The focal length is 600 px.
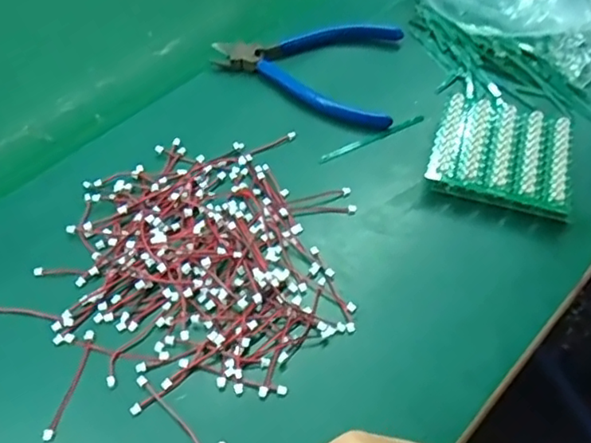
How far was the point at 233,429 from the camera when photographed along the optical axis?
0.988ft

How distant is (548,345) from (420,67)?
1.515 feet

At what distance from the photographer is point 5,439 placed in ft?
0.963

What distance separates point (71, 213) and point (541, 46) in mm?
373

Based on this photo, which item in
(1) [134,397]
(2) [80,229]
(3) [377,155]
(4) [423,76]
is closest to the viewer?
(1) [134,397]

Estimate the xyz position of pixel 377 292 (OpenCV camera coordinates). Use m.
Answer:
(0.047, 0.041, 0.346)

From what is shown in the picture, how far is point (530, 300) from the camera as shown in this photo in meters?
0.348

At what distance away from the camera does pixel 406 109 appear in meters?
0.441

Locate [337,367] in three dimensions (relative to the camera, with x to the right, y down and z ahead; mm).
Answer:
(22, 79, 322)

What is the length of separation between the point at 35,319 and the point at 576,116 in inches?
15.35

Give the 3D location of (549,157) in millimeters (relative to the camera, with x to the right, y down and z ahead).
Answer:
(165, -42, 391)

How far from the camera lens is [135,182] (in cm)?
38.4

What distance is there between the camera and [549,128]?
16.08 inches

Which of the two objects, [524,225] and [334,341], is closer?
[334,341]

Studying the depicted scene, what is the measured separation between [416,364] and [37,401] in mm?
198

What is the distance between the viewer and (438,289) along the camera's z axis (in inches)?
13.78

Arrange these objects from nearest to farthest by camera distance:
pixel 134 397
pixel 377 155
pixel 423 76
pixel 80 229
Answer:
pixel 134 397, pixel 80 229, pixel 377 155, pixel 423 76

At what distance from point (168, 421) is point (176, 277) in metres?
0.079

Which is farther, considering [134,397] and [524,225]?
[524,225]

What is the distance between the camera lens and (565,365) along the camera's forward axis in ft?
2.477

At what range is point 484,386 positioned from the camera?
0.319 metres
